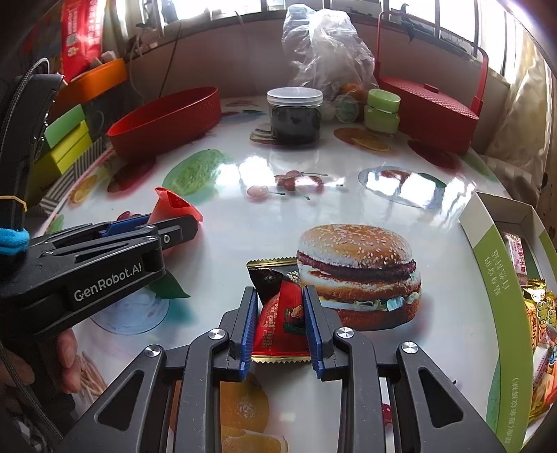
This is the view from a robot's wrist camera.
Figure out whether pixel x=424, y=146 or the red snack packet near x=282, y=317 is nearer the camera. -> red snack packet near x=282, y=317
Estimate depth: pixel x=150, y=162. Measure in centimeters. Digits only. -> 25.5
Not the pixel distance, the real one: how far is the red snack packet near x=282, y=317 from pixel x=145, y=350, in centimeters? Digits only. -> 6.5
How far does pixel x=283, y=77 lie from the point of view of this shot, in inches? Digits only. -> 15.5
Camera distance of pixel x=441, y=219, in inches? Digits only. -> 6.3
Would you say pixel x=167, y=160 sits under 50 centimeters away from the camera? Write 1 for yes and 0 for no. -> 1
